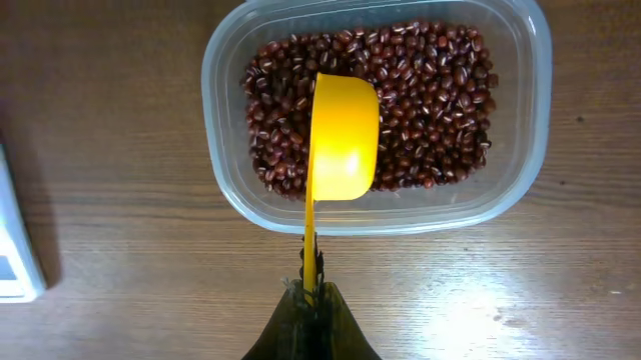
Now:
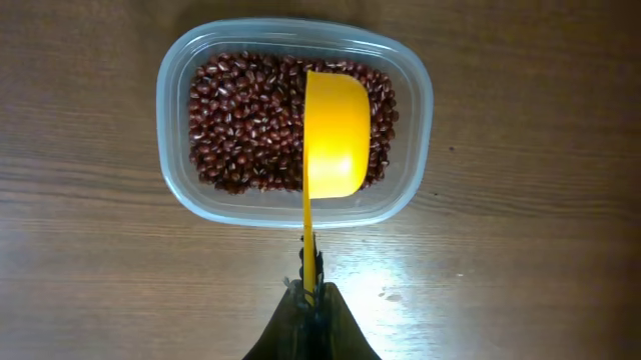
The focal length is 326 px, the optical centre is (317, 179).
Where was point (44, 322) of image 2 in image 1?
[139, 341]
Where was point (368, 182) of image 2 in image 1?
[464, 172]
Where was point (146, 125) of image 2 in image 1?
hidden
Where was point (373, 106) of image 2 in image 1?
[460, 72]
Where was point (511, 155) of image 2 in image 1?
out of view
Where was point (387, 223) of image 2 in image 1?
[494, 225]
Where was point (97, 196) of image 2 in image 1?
[172, 215]
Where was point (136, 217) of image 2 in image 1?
[209, 234]
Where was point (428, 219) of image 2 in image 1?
[553, 217]
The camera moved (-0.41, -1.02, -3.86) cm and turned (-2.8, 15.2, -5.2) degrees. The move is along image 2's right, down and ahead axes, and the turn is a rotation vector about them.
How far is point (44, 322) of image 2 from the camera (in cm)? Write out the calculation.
In image 1: (139, 341)
Lens distortion: small
With the camera's turn undone = (139, 341) rotated by (2.8, -15.2, 5.2) degrees = (-7, 330)
Parallax in x = -7 - 44 = -51 px
Pixels from centre = -7 - 317 = -324 px
Depth = (focal length × move right - pixels from centre × move ahead) / parallax = (326 × (-0.41) - (-324) × (-3.86)) / (-51) = (-133.66 - 1250.64) / (-51) = -1384.3 / (-51) = 27.1 cm
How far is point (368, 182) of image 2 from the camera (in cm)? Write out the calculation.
In image 1: (464, 172)
Lens distortion: small
With the camera's turn undone = (464, 172) rotated by (2.8, -15.2, 5.2) degrees = (370, 166)
Parallax in y = 166 - 182 = -16 px
Pixels from centre = 166 - 179 = -13 px
Depth = (focal length × move down - pixels from centre × move ahead) / parallax = (326 × (-1.02) - (-13) × (-3.86)) / (-16) = (-332.52 - 50.18) / (-16) = -382.7 / (-16) = 23.9 cm
